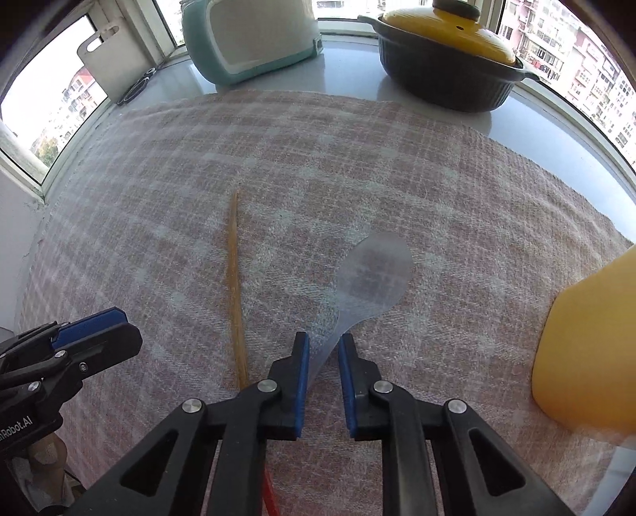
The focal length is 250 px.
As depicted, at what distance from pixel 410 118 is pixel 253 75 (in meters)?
0.202

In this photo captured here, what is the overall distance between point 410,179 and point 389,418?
0.485ft

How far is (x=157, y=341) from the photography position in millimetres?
138

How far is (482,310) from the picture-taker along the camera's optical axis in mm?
123

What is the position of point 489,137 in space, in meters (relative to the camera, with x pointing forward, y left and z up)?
(0.164, -0.162, 0.133)

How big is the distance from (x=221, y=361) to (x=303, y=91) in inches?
9.91

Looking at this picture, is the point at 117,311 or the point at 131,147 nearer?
the point at 117,311

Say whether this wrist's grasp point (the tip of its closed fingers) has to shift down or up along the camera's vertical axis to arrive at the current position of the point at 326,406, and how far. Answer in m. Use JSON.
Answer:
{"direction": "down", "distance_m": 0.033}

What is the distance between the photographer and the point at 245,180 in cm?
16.6

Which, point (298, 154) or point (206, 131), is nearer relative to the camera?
point (298, 154)

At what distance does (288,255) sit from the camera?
0.145 meters

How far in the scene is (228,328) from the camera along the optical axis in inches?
5.34

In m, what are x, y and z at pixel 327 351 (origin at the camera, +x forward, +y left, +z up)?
(0.127, -0.004, -0.040)

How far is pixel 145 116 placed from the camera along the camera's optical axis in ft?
0.783

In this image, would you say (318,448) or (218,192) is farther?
(218,192)

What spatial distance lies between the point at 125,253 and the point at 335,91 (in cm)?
25.2

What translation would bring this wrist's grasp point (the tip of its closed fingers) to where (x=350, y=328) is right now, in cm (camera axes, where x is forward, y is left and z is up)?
(0.0, -1.5, 0.8)

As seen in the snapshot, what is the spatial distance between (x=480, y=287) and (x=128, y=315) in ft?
0.819

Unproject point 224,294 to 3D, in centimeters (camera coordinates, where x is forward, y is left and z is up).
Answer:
(14.2, 5.9, -1.1)

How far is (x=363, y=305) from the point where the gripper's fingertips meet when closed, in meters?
0.030

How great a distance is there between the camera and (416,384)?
0.116 m

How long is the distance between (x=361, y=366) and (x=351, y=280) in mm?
56

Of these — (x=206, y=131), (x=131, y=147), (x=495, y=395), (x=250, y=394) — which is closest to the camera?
(x=250, y=394)

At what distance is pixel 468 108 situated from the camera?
6.56 inches

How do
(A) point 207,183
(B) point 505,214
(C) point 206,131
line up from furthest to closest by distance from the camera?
(C) point 206,131
(A) point 207,183
(B) point 505,214

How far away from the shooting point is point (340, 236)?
0.144 m

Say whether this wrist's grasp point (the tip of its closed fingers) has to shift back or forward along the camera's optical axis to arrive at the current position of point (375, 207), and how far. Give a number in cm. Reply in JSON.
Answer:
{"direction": "forward", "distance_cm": 2.0}
